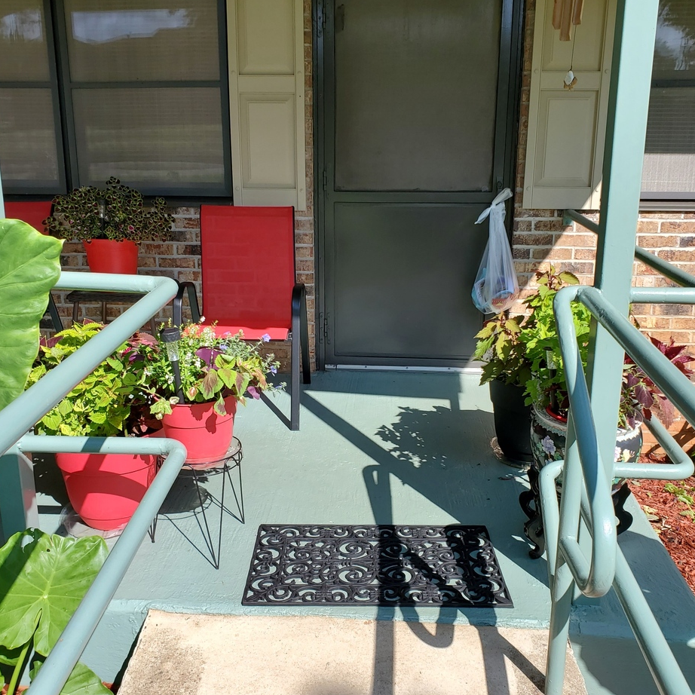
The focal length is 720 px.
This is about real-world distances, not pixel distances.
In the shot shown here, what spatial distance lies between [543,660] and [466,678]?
21 cm

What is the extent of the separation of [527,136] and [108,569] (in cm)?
323

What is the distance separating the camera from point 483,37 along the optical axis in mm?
3635

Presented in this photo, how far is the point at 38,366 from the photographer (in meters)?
2.36

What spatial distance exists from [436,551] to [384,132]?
2.34m

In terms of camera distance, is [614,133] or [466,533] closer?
[614,133]

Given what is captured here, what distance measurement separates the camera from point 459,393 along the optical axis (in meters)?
3.72

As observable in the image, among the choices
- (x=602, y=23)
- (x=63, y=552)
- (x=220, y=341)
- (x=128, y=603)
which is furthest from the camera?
(x=602, y=23)

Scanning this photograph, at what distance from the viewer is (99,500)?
7.46 feet

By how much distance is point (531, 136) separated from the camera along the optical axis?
11.9 ft

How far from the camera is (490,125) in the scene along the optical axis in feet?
12.3

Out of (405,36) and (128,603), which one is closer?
(128,603)

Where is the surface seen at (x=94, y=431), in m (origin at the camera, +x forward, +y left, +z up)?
(2.29, 0.80, -0.27)

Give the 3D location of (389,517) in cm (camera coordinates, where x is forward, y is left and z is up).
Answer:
(252, -15, -59)

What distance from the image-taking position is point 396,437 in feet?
10.5

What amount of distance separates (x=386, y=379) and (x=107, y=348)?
2994 mm

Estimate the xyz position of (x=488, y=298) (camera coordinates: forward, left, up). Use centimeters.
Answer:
(375, -73, 25)

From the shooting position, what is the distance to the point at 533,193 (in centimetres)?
368

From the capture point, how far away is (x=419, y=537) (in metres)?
2.39

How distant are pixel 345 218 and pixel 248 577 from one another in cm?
227

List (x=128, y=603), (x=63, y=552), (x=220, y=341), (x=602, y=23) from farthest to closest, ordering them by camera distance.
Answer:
1. (x=602, y=23)
2. (x=220, y=341)
3. (x=128, y=603)
4. (x=63, y=552)

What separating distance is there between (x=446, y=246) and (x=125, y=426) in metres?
2.12

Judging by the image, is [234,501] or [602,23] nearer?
[234,501]
